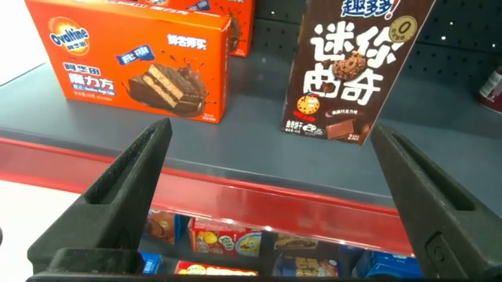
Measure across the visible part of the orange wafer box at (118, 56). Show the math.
Real size: about 17.8 cm
Edge pixels: (44, 47), (226, 70)
Apparent size = sqrt((226 - 44)^2 + (70 - 47)^2) = 183 px
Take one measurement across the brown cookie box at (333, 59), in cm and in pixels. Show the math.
Real size: about 8.9 cm
Edge pixels: (296, 51), (397, 74)
Apparent size = sqrt((397 - 296)^2 + (74 - 51)^2) = 104 px
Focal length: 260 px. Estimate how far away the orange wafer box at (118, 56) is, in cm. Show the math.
Depth = focal length * real size / apparent size = 260 * 17.8 / 183 = 25.3 cm
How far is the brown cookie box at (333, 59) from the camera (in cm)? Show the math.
Depth = focal length * real size / apparent size = 260 * 8.9 / 104 = 22.2 cm
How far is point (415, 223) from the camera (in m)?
0.089
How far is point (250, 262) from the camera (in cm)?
57.9
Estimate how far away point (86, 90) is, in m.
0.272
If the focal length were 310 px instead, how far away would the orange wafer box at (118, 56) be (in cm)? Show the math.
Depth = focal length * real size / apparent size = 310 * 17.8 / 183 = 30.2 cm
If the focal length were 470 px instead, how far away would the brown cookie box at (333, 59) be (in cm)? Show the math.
Depth = focal length * real size / apparent size = 470 * 8.9 / 104 = 40.2 cm
